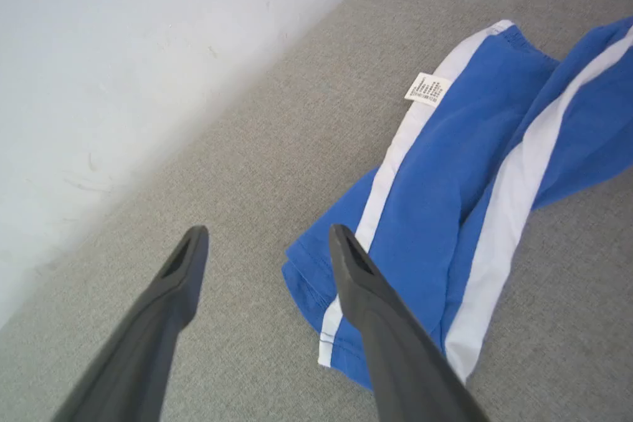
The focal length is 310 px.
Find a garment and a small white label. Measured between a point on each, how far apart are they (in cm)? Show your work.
Garment: at (540, 124), depth: about 16.8 cm
Small white label: at (429, 87), depth: about 24.4 cm
Difference in the image plane: about 5.3 cm
Depth difference = 24.4 - 16.8 = 7.6 cm
Distance = sqrt(difference in the image plane^2 + depth difference^2) = sqrt(5.3^2 + 7.6^2) = 9.3 cm
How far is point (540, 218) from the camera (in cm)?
20.8
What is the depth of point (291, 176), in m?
0.29
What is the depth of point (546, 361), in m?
0.18
